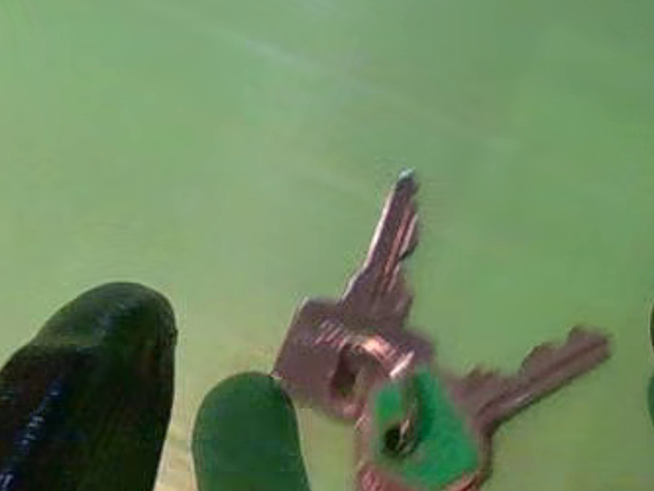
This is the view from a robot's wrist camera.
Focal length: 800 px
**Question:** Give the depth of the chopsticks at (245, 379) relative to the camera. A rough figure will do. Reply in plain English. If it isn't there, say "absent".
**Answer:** absent

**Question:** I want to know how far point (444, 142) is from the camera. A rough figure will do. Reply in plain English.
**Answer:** The distance between the camera and point (444, 142) comes out to 15 cm.

